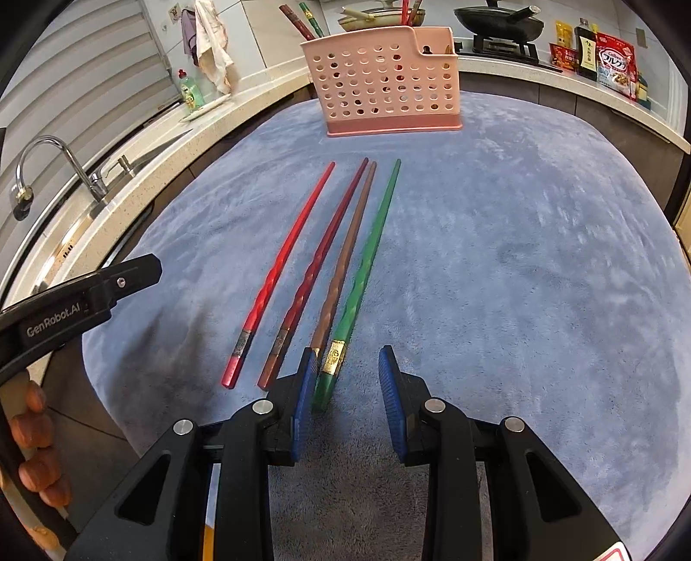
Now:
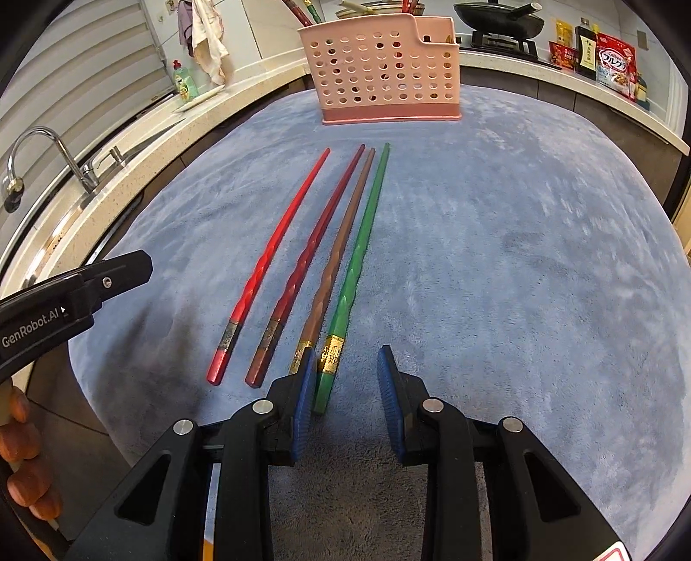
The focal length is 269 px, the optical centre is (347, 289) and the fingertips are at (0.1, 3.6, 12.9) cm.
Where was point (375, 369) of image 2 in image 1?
[376, 372]
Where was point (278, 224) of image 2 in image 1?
[287, 238]
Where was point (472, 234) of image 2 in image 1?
[468, 246]
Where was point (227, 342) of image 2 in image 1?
[241, 349]
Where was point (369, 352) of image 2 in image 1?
[371, 357]
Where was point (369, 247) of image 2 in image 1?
[374, 260]
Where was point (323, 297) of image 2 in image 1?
[331, 307]
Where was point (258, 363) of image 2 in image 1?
[270, 368]
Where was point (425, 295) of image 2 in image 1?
[422, 305]
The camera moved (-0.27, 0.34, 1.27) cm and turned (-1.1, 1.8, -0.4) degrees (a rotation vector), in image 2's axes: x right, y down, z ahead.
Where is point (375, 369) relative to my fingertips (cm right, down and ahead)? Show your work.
In image 1: (376, 372)
Lens distortion: small
Corrected for the turn = (376, 372) rotated by (1.1, -1.8, 0.4) degrees = (367, 366)
Shift in x = 367 - 375 = -8 px, too small to triangulate
Depth ~ 12.3 cm
Right of the camera = (x - centre x) * depth / focal length = (375 - 347) * 12.3 / 269 = 1.3 cm
Down from the camera = (y - centre y) * depth / focal length = (369 - 289) * 12.3 / 269 = 3.7 cm
Offset = (right, down, depth) - fingertips = (1.3, 3.7, 12.3) - (0.1, 3.6, 12.9) = (1.2, 0.1, -0.6) cm
Between the fingers? yes
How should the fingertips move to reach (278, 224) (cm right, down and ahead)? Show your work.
In image 1: (287, 238)
Lens distortion: small
Corrected for the turn = (287, 238) rotated by (1.1, -1.8, 0.4) degrees = (278, 232)
Shift in y = 232 - 224 = 8 px, too small to triangulate
Depth ~ 19.0 cm
Right of the camera ~ -5.1 cm
Down from the camera ~ -4.8 cm
Offset = (right, down, depth) - fingertips = (-5.1, -4.8, 19.0) - (0.1, 3.6, 12.9) = (-5.2, -8.4, 6.1) cm
Between the fingers? no
